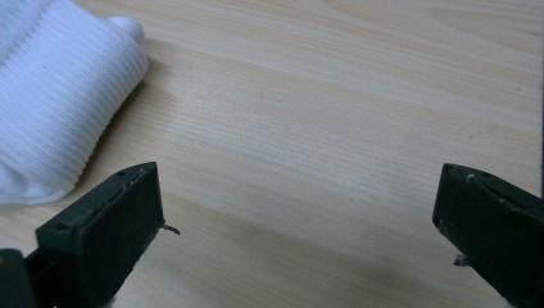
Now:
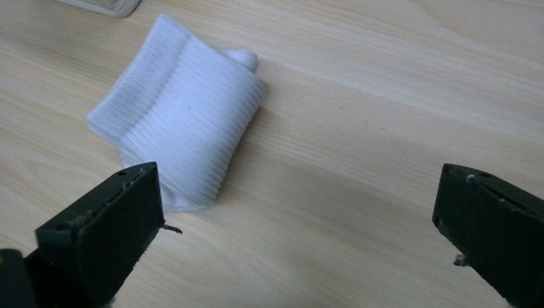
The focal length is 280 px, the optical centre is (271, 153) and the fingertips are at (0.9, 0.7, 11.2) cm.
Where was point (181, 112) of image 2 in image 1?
[37, 74]
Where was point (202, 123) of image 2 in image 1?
[63, 86]
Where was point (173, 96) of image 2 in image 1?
[30, 57]
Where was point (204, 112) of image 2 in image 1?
[67, 73]
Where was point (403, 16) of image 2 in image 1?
[298, 1]
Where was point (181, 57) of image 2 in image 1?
[44, 15]
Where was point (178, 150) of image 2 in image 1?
[29, 118]
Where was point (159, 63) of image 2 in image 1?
[14, 19]
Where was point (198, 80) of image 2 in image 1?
[62, 39]
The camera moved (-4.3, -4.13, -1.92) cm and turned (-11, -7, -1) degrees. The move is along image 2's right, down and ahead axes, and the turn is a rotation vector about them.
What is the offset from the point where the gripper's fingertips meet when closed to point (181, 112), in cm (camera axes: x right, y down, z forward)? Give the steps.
Same point in image 1: (37, 74)
Lens distortion: small
Corrected for the turn = (37, 74) rotated by (11, 7, 1) degrees = (77, 18)
Parallax in x = 77 - 181 = -104 px
Pixels from centre = 77 - 271 = -194 px
Depth = (focal length * move right - pixels from centre * move ahead) / parallax = (280 * (-4.3) - (-194) * (-1.92)) / (-104) = (-1204 - 372.48) / (-104) = -1576.48 / (-104) = 15.2 cm
Right of the camera = (x - centre x) * depth / focal length = (181 - 271) * 15.2 / 280 = -4.9 cm
Down from the camera = (y - centre y) * depth / focal length = (112 - 153) * 15.2 / 280 = -2.2 cm
Offset = (right, down, depth) - fingertips = (-4.9, -2.2, 15.2) - (0.9, 0.7, 11.2) = (-5.8, -2.9, 4.0) cm
Between the fingers? no
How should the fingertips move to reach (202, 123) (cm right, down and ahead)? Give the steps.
Same point in image 1: (63, 86)
Lens distortion: small
Corrected for the turn = (63, 86) rotated by (11, 7, 1) degrees = (102, 30)
Parallax in x = 102 - 202 = -100 px
Pixels from centre = 102 - 271 = -169 px
Depth = (focal length * move right - pixels from centre * move ahead) / parallax = (280 * (-4.3) - (-169) * (-1.92)) / (-100) = (-1204 - 324.48) / (-100) = -1528.48 / (-100) = 15.3 cm
Right of the camera = (x - centre x) * depth / focal length = (202 - 271) * 15.3 / 280 = -3.8 cm
Down from the camera = (y - centre y) * depth / focal length = (123 - 153) * 15.3 / 280 = -1.6 cm
Offset = (right, down, depth) - fingertips = (-3.8, -1.6, 15.3) - (0.9, 0.7, 11.2) = (-4.7, -2.3, 4.1) cm
Between the fingers? no
